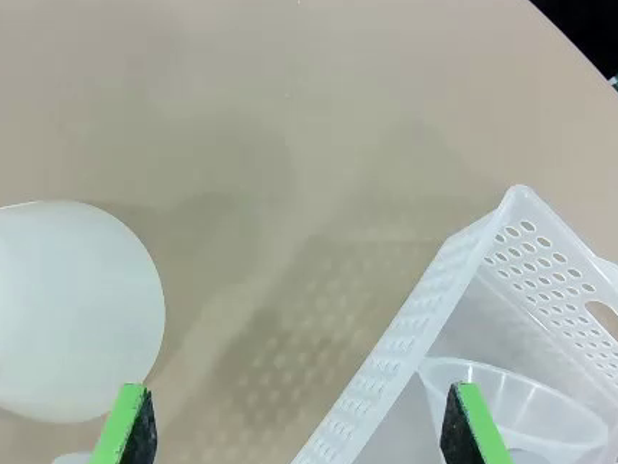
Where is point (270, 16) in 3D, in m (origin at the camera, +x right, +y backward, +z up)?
(-0.022, -0.284, 0.125)

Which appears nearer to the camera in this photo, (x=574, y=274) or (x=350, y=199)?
(x=574, y=274)

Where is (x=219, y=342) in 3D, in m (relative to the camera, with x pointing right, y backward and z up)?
(-0.044, -0.251, -0.055)

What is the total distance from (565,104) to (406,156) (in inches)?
5.31

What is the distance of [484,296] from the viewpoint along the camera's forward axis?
0.938 ft

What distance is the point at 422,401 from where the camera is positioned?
0.881ft

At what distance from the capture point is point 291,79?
0.281m

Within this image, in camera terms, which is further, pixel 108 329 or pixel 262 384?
pixel 262 384

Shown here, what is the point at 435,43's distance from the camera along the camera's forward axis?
0.305 meters

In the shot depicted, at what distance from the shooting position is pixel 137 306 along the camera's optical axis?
0.720 ft

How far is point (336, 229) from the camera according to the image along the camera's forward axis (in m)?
0.273

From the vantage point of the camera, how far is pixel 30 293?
0.109 m

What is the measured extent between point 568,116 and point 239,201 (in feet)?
0.757

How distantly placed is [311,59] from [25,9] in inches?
6.82

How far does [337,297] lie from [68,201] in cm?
14.7

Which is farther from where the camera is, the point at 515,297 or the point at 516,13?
the point at 516,13

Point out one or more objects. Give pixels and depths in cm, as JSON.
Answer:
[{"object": "white perforated basket", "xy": [574, 280], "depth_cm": 23.8}, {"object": "translucent conical flask", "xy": [12, 310], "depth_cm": 9.5}, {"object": "tabletop", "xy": [257, 65], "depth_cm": 27.8}]

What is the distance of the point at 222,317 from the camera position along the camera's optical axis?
0.253 meters
